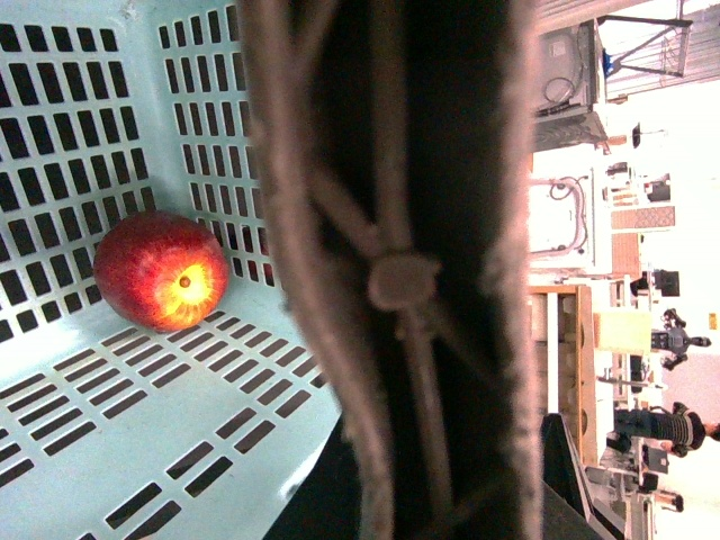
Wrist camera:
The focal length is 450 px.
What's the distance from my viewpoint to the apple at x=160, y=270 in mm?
272 mm

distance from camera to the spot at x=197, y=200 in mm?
324 mm

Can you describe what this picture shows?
A close view shows a red apple in a pale plastic basket with slotted sides, with a blurry dark gripper part in front and a cluttered workroom behind.

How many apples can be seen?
One apple.

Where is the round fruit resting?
The red apple is in the pale perforated basket.

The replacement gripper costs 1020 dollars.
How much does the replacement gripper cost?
The replacement gripper costs 1020 dollars.

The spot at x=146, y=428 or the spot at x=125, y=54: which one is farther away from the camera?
the spot at x=125, y=54

